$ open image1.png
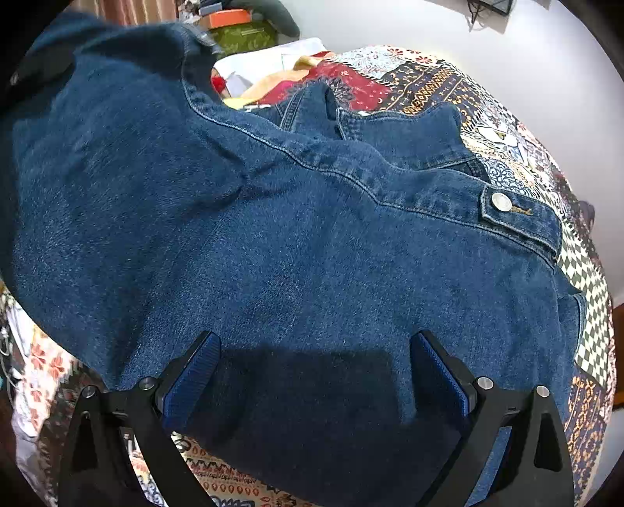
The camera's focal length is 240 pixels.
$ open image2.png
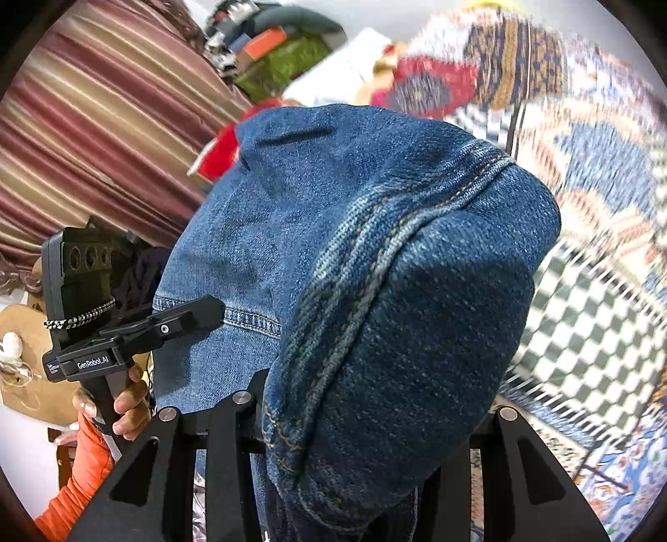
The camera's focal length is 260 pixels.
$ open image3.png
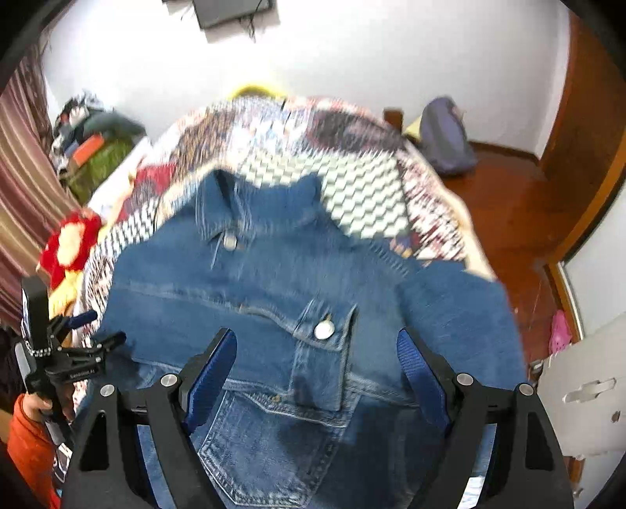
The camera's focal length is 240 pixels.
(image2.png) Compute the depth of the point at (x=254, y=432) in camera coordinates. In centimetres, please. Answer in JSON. {"answer_cm": 6.7}
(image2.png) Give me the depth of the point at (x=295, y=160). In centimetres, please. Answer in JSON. {"answer_cm": 11.6}
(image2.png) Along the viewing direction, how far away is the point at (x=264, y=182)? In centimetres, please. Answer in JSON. {"answer_cm": 13.1}
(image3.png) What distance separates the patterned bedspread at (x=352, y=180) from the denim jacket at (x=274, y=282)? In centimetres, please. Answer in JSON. {"answer_cm": 21.1}
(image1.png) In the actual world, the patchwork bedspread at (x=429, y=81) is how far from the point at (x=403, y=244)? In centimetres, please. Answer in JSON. {"answer_cm": 42.6}
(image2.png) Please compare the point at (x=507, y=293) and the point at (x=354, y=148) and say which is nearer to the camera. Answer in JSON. {"answer": "point at (x=507, y=293)"}
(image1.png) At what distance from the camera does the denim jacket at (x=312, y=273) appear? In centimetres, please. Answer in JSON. {"answer_cm": 13.2}
